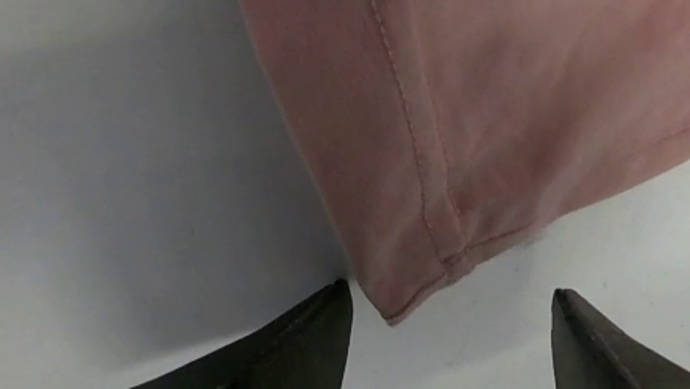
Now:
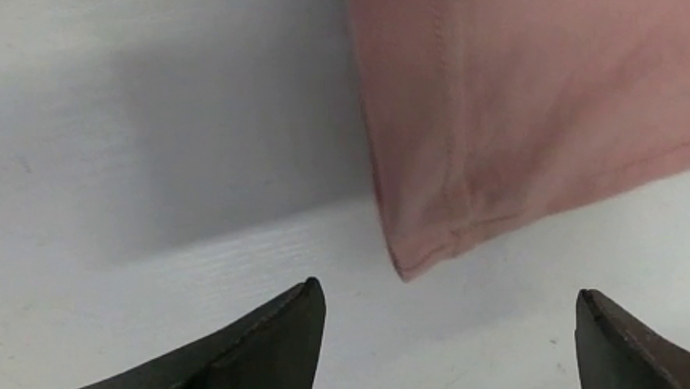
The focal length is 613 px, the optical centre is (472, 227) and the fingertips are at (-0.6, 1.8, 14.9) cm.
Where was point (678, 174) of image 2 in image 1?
out of view
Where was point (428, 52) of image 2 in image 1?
[374, 48]
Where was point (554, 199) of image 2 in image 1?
[571, 196]
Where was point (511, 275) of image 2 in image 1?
[528, 284]
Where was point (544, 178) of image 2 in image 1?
[557, 178]
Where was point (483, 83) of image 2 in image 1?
[457, 75]
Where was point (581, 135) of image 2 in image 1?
[600, 115]
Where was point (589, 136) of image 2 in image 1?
[613, 115]
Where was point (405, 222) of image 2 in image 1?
[378, 267]
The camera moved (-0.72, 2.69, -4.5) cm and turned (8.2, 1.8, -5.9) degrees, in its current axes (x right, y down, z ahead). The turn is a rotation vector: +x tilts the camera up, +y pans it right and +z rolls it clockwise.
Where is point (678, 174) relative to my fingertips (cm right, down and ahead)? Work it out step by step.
In image 1: out of view, so can't triangulate
Depth by eye ≈ 21.9 cm
Right of the camera = (x - centre x) * depth / focal length = (678 - 472) * 21.9 / 613 = 7.4 cm
Down from the camera = (y - centre y) * depth / focal length = (174 - 227) * 21.9 / 613 = -1.9 cm
Offset = (right, down, depth) - fingertips = (7.4, -1.9, 21.9) - (-0.6, 1.8, 14.9) = (8.0, -3.7, 7.0) cm
Between the fingers? no
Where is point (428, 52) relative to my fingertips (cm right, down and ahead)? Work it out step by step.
In image 1: (374, 48)
Lens distortion: small
Without the rotation = (374, 48) rotated by (-8.2, -1.8, 5.9) degrees = (372, 129)
Shift in y = 129 - 52 = 77 px
Pixels from centre = 129 - 227 = -98 px
Depth = (focal length * move down - pixels from centre * move ahead) / shift = (613 * 2.69 - (-98) * (-4.5)) / 77 = (1648.97 - 441) / 77 = 1207.97 / 77 = 15.7 cm
Right of the camera = (x - centre x) * depth / focal length = (428 - 472) * 15.7 / 613 = -1.1 cm
Down from the camera = (y - centre y) * depth / focal length = (52 - 227) * 15.7 / 613 = -4.5 cm
Offset = (right, down, depth) - fingertips = (-1.1, -4.5, 15.7) - (-0.6, 1.8, 14.9) = (-0.5, -6.3, 0.8) cm
Between the fingers? no
